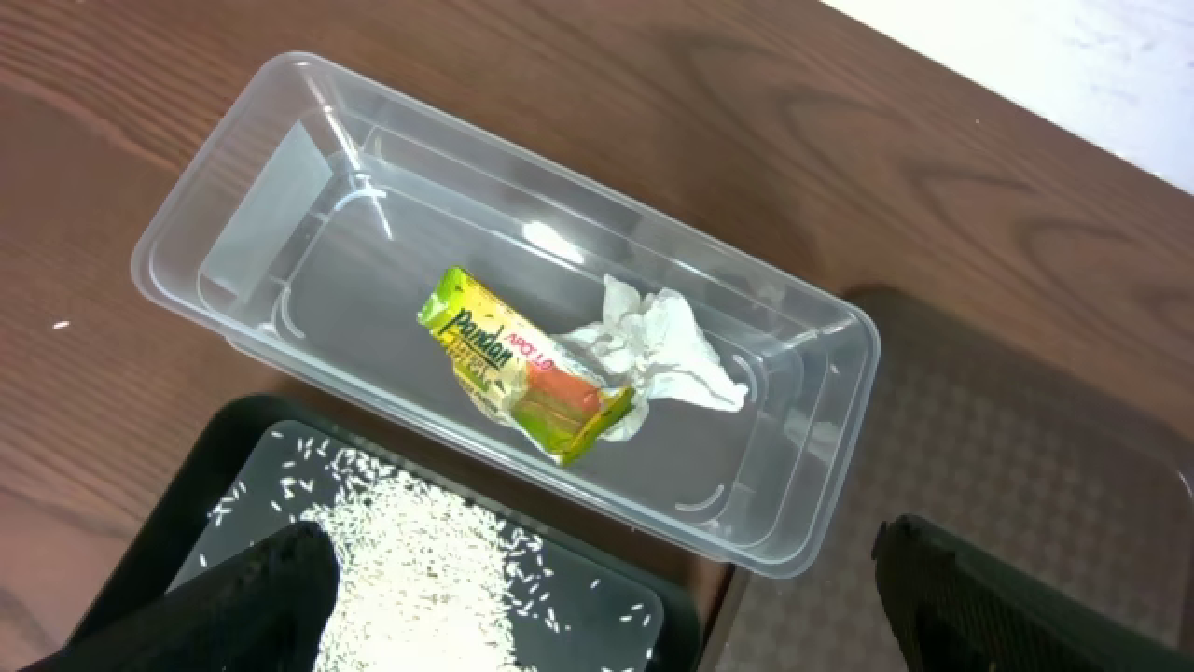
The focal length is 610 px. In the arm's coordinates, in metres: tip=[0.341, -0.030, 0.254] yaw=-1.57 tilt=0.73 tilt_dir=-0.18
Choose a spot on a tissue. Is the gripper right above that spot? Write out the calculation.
Tissue: pixel (648, 346)
Spot straight below the gripper: (522, 511)
Error right in the image ≈ 0.064 m
Error up in the image ≈ 0.090 m
Image right, in the arm's axes = (cos(yaw), sin(yaw)) = (cos(-1.57), sin(-1.57)) = (0.001, -1.000)
Image up, in the arm's axes = (-sin(yaw), cos(yaw)) = (1.000, 0.001)
Move = error right × image right + error up × image up = 0.064 × (0.001, -1.000) + 0.090 × (1.000, 0.001) = (0.090, -0.064) m
New position = tip + move = (0.341, -0.030) + (0.090, -0.064) = (0.431, -0.094) m
Distance to move = √(0.090² + (-0.064)²) = 0.110 m
Lined up (within 0.02 m)? 0.110 ≥ 0.02, so no
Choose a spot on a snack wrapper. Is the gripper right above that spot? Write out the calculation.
Snack wrapper: pixel (532, 389)
Spot straight below the gripper: (522, 511)
Error right in the image ≈ 0.002 m
Error up in the image ≈ 0.066 m
Image right, in the arm's axes = (cos(yaw), sin(yaw)) = (cos(-1.57), sin(-1.57)) = (0.001, -1.000)
Image up, in the arm's axes = (-sin(yaw), cos(yaw)) = (1.000, 0.001)
Move = error right × image right + error up × image up = 0.002 × (0.001, -1.000) + 0.066 × (1.000, 0.001) = (0.066, -0.002) m
New position = tip + move = (0.341, -0.030) + (0.066, -0.002) = (0.407, -0.032) m
Distance to move = √(0.066² + (-0.002)²) = 0.066 m
Lined up (within 0.02 m)? 0.066 ≥ 0.02, so no
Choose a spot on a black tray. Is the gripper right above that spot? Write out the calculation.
Black tray: pixel (180, 534)
Spot straight below the gripper: (522, 511)
Error right in the image ≈ -0.175 m
Error up in the image ≈ -0.014 m
Image right, in the arm's axes = (cos(yaw), sin(yaw)) = (cos(-1.57), sin(-1.57)) = (0.001, -1.000)
Image up, in the arm's axes = (-sin(yaw), cos(yaw)) = (1.000, 0.001)
Move = error right × image right + error up × image up = -0.175 × (0.001, -1.000) + (-0.014) × (1.000, 0.001) = (-0.014, 0.175) m
New position = tip + move = (0.341, -0.030) + (-0.014, 0.175) = (0.327, 0.145) m
Distance to move = √((-0.014)² + 0.175²) = 0.176 m
Lined up (within 0.02 m)? 0.176 ≥ 0.02, so no
